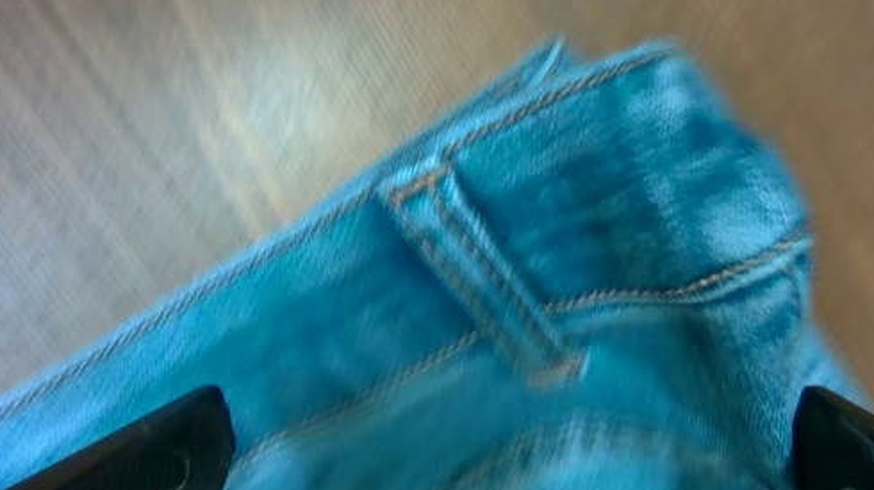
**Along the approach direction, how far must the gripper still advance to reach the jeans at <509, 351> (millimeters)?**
about 70mm

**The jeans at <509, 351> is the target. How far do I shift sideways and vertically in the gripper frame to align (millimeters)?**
2mm left, 45mm down

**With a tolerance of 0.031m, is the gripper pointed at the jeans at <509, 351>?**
no

